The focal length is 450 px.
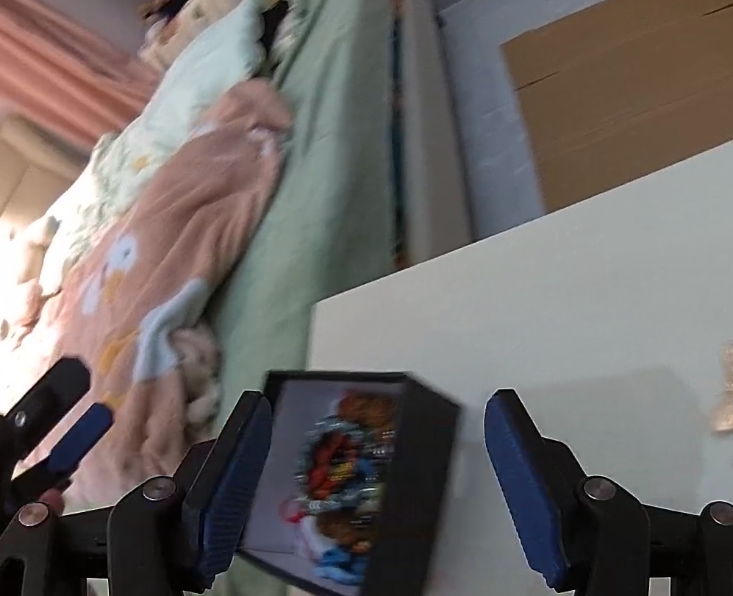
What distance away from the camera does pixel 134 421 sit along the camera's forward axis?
14.59 inches

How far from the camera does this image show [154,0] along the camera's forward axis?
1.813m

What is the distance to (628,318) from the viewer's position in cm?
20.3

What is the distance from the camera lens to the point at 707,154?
19.8 cm

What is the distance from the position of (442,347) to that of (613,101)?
0.823m

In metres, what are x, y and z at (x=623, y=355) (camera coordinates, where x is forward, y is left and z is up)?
(0.198, -0.126, -0.029)

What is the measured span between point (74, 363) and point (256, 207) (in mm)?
372

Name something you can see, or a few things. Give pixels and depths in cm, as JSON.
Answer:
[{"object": "box", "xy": [428, 515], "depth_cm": 21.0}]

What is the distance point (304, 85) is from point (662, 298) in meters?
0.605

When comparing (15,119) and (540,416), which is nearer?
(540,416)

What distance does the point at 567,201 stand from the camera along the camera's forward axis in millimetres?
775

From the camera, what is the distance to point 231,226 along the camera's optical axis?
1.644 ft

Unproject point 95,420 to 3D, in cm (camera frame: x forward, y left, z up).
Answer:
(24.4, 17.2, -7.8)

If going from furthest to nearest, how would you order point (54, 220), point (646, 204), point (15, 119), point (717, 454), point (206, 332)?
point (15, 119)
point (54, 220)
point (206, 332)
point (646, 204)
point (717, 454)

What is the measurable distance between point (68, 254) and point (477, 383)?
1.270 m

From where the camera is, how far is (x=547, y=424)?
20.9cm

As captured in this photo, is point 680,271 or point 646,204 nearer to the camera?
point 680,271

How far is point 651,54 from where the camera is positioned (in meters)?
0.755
